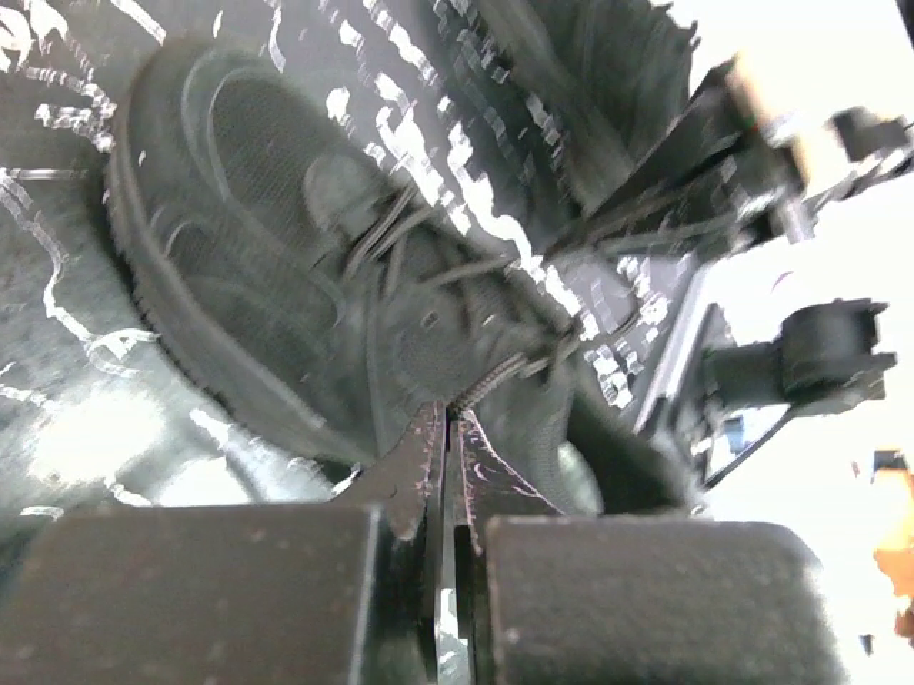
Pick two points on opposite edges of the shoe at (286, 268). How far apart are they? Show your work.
Physical size ≈ 21.1 cm
Opposite edges: (116, 128), (574, 507)
Size in pixels = sqrt((574 - 116)^2 + (507 - 128)^2) = 594 px
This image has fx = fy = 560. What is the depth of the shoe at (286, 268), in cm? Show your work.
Distance = focal length * physical size / size in pixels = 560 * 21.1 / 594 = 19.9 cm
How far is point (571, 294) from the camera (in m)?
0.412
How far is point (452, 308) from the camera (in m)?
0.192
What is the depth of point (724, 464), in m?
0.533
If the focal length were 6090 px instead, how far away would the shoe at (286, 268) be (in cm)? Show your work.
Distance = focal length * physical size / size in pixels = 6090 * 21.1 / 594 = 216.3 cm
